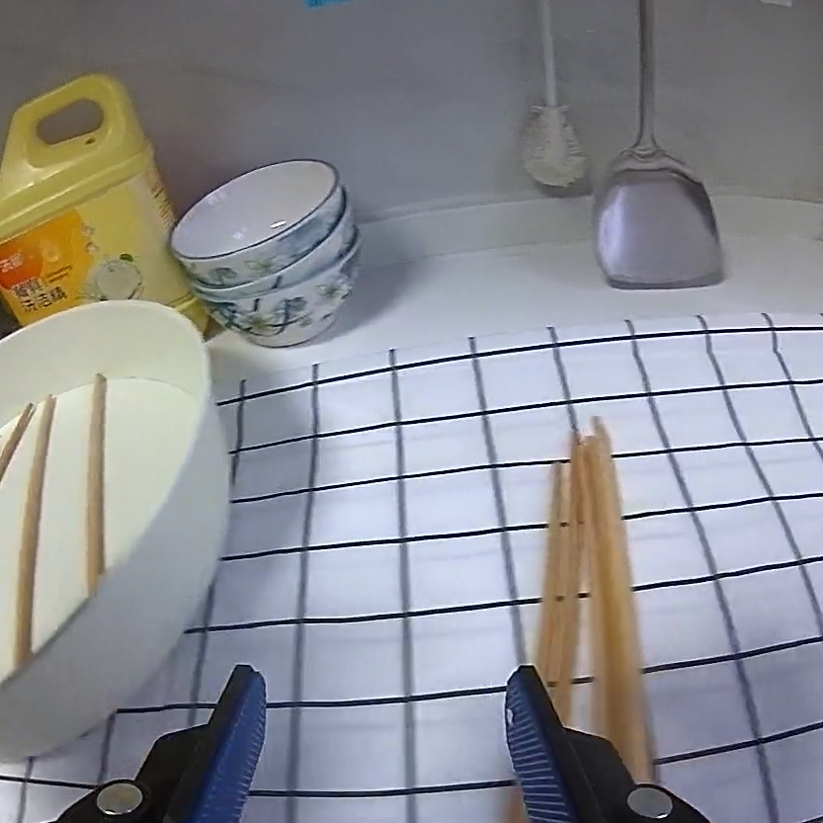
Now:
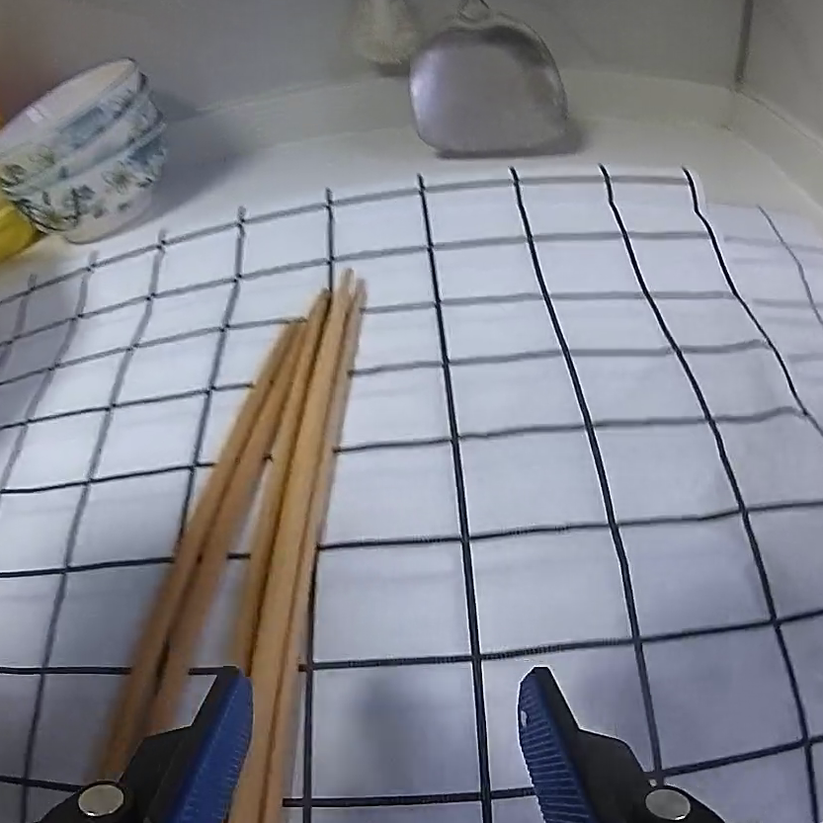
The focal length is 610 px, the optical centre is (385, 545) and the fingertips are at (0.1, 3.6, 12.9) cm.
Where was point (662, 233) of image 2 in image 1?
[817, 379]
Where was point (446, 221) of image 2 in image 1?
[654, 366]
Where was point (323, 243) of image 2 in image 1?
[556, 380]
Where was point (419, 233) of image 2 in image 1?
[635, 377]
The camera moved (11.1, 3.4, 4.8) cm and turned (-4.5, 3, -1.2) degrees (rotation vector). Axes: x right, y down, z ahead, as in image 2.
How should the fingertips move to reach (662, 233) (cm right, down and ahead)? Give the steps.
Match in image 1: (817, 379)
Lens distortion: too large to triangulate
Depth: about 24.6 cm
Right of the camera: about 13.5 cm
Down from the camera: about -15.2 cm
Offset = (right, down, depth) - fingertips = (13.5, -15.2, 24.6) - (0.1, 3.6, 12.9) = (13.4, -18.8, 11.7) cm
Between the fingers? no
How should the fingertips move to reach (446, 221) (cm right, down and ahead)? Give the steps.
Match in image 1: (654, 366)
Lens distortion: too large to triangulate
Depth: about 26.4 cm
Right of the camera: about 3.0 cm
Down from the camera: about -15.7 cm
Offset = (right, down, depth) - fingertips = (3.0, -15.7, 26.4) - (0.1, 3.6, 12.9) = (2.9, -19.3, 13.5) cm
Between the fingers? no
